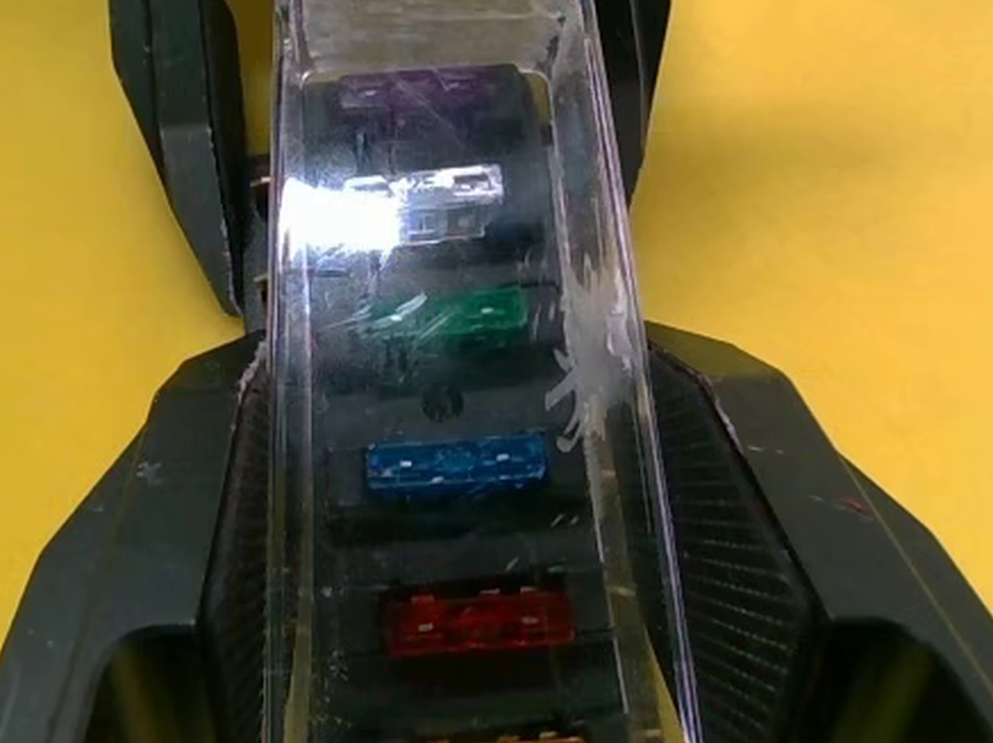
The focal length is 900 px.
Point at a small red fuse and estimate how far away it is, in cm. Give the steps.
Position in the image: (494, 619)
Edge pixels: (384, 627), (570, 613)
Span in pixels = sqrt((570 - 384)^2 + (627 - 613)^2) = 187 px
True span ≈ 1.7 cm
Distance from the camera = focal length * true span / span in pixels = 900 * 1.7 / 187 = 8.2 cm
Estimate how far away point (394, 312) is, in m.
0.095
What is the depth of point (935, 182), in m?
0.147
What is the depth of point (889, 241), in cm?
14.2
